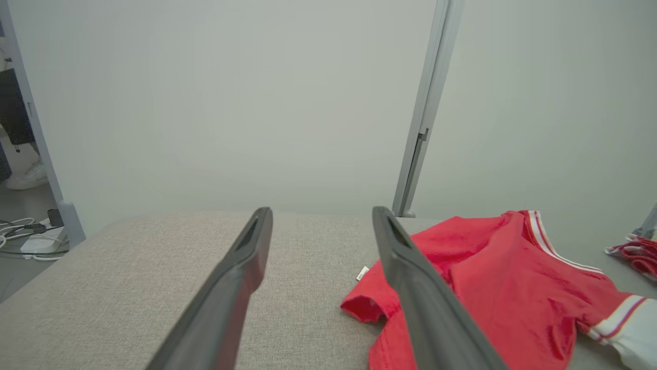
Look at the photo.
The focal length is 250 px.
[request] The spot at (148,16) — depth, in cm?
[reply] 53.6
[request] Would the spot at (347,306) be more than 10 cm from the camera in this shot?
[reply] yep
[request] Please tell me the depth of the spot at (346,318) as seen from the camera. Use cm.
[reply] 25.3
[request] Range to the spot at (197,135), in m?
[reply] 0.651
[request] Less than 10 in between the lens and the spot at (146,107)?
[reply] nope
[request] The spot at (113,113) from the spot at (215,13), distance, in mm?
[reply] 356
